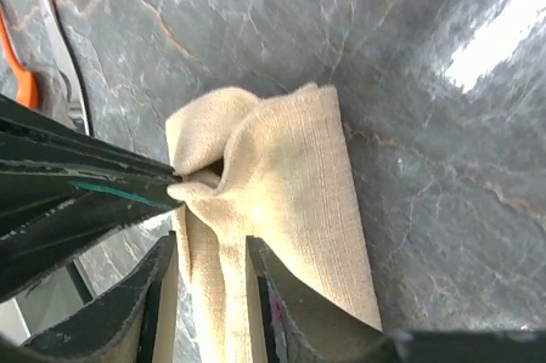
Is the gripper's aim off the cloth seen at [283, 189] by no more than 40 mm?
yep
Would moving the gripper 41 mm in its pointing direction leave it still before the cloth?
nope
